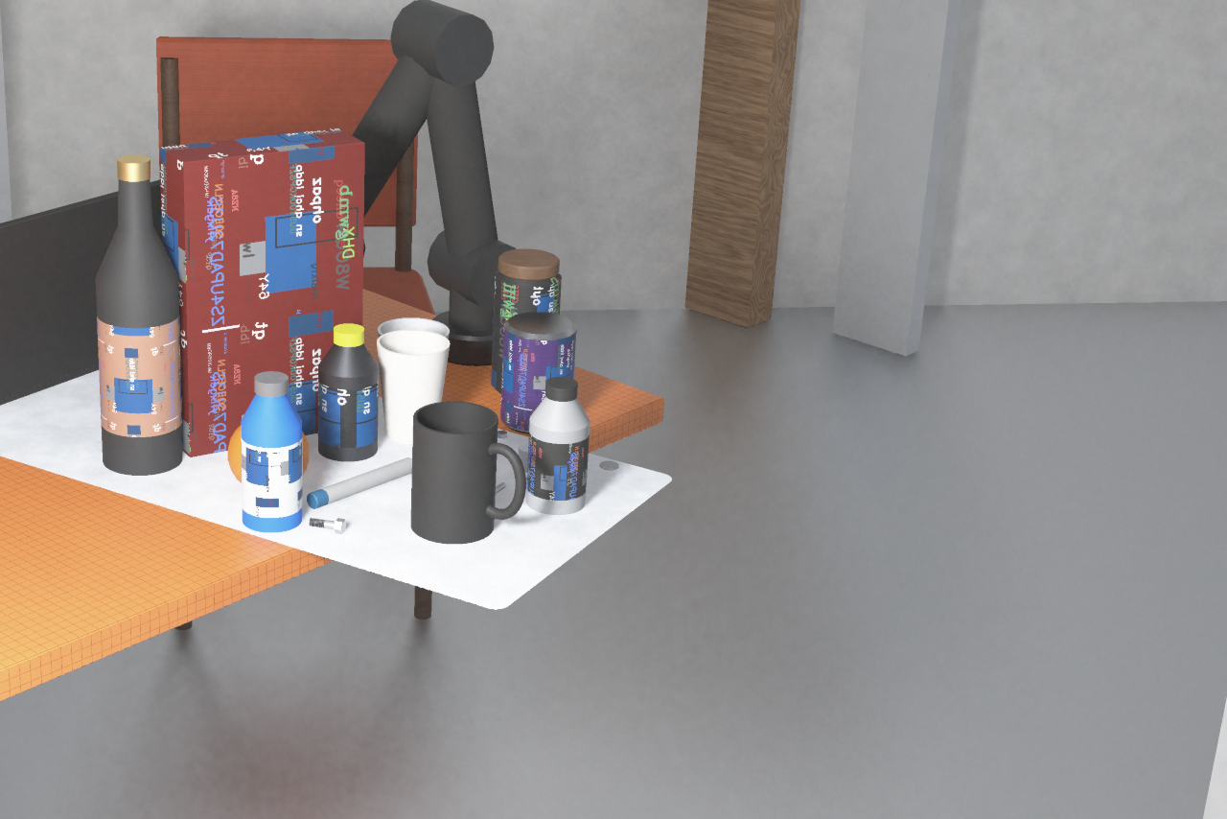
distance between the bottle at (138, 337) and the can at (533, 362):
0.4 m
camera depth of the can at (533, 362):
2.1 m
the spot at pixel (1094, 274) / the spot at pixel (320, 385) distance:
3.3 m
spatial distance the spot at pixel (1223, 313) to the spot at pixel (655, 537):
2.0 m
